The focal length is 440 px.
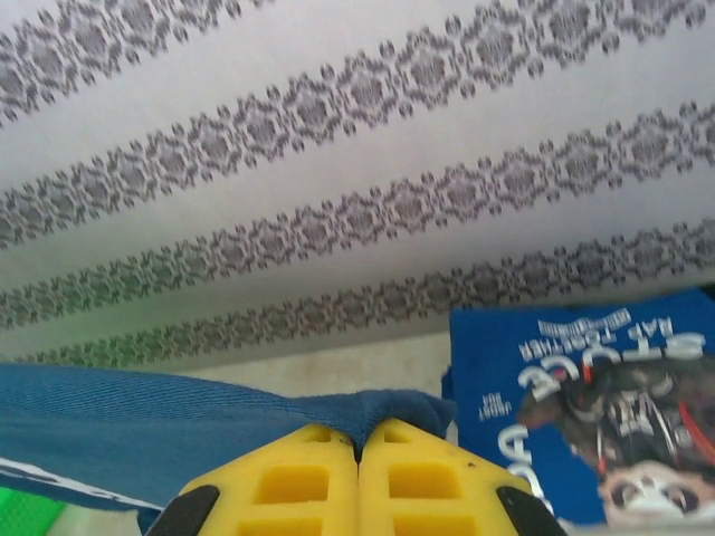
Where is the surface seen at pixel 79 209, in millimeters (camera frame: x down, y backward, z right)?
(-81, -559, -357)

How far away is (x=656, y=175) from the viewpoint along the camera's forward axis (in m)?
0.431

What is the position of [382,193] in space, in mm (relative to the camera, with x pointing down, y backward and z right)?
(-87, -486, 27)

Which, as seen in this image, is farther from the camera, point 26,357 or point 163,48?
point 26,357

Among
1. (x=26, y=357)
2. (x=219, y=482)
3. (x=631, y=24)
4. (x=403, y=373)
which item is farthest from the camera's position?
(x=26, y=357)

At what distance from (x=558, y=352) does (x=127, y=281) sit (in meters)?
0.572

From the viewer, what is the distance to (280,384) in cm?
64.7

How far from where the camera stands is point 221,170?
0.495 metres

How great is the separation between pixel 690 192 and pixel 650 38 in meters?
0.165

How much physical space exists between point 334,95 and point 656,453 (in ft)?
1.352

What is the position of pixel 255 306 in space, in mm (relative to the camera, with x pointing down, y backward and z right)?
(48, -630, -147)

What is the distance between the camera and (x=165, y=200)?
532mm

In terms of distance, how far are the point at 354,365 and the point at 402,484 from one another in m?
0.560

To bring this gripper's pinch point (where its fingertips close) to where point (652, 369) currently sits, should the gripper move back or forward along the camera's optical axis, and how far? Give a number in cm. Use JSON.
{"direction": "forward", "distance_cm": 28.0}

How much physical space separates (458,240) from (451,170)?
9.0cm

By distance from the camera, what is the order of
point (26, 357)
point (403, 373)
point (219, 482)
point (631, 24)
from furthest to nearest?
point (26, 357)
point (403, 373)
point (631, 24)
point (219, 482)

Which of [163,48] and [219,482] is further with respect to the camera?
[163,48]

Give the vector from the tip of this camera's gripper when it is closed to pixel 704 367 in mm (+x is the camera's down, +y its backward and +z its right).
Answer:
(42, -260, 282)

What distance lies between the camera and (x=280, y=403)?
4.09 inches

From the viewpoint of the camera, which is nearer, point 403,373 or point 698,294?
point 698,294

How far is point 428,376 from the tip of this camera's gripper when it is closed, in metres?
0.486

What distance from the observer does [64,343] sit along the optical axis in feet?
2.472

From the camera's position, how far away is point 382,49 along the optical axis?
0.393 meters

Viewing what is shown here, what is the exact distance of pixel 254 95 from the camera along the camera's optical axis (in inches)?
17.15

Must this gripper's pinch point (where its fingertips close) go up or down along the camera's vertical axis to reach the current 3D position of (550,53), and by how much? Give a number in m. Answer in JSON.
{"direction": "up", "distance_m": 0.225}

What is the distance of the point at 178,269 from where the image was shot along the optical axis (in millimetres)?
603

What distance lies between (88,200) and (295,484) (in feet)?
1.941
